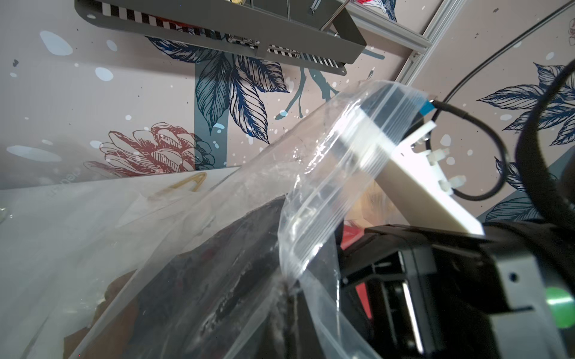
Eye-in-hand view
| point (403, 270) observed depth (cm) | 9.2 |
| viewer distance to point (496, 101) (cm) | 52.6 |
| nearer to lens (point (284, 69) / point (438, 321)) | point (438, 321) |
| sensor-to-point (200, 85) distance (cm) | 45.2 |
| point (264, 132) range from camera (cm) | 62.3 |
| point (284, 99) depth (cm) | 58.6 |
